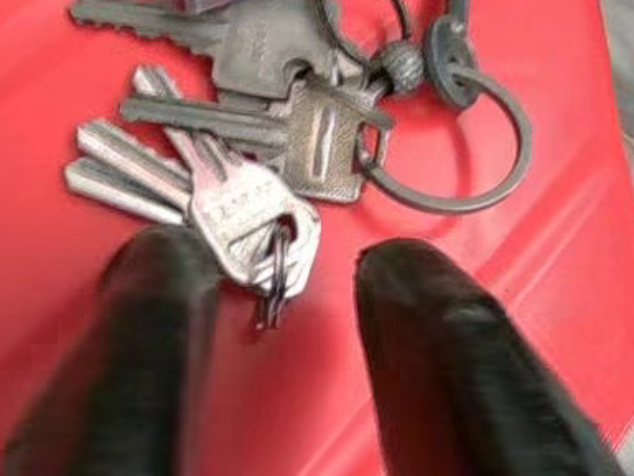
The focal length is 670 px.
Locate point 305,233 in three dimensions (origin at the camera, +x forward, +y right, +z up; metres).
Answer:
(0.115, -0.002, 0.001)

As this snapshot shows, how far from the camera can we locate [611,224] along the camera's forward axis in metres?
0.15

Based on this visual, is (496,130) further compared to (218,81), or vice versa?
(496,130)

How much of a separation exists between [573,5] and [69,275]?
0.428 feet

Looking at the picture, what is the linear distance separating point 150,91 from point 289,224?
3.4 cm

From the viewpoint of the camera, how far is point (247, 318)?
0.11 m

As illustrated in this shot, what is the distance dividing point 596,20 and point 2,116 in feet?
0.45

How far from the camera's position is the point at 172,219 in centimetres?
10.9

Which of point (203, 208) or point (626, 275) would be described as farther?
point (626, 275)

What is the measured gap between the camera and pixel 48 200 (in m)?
0.11

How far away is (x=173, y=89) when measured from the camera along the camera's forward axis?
0.12 m

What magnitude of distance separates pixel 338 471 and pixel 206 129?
0.200ft

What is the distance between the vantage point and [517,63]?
15.2 centimetres

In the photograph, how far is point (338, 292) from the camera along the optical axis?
4.82 inches

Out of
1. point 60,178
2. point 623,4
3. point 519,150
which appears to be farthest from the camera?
point 623,4

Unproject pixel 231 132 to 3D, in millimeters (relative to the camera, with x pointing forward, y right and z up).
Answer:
(115, -15, 19)

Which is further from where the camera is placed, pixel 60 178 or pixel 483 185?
pixel 483 185

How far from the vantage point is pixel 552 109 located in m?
0.15

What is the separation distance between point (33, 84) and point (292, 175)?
49 millimetres

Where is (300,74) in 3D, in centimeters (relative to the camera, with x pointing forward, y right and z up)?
(12.3, -0.3, 3.0)

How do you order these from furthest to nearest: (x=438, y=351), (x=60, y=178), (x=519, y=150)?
(x=519, y=150) → (x=60, y=178) → (x=438, y=351)

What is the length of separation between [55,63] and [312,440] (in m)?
0.08

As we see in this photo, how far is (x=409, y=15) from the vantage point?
14.3 cm
